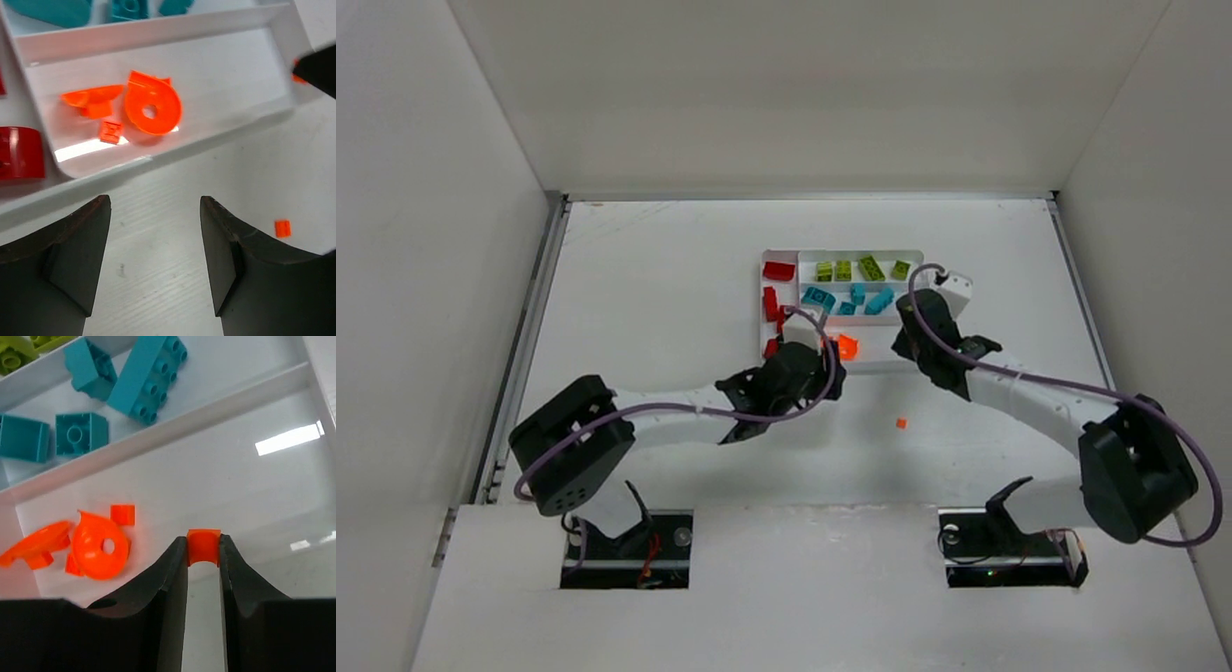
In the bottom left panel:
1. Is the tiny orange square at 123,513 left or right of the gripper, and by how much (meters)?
0.065 m left.
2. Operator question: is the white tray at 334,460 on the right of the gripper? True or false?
True.
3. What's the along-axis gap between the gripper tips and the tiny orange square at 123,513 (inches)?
2.6 in.
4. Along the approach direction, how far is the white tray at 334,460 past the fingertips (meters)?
0.071 m.
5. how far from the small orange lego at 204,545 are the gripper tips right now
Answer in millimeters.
3 mm.
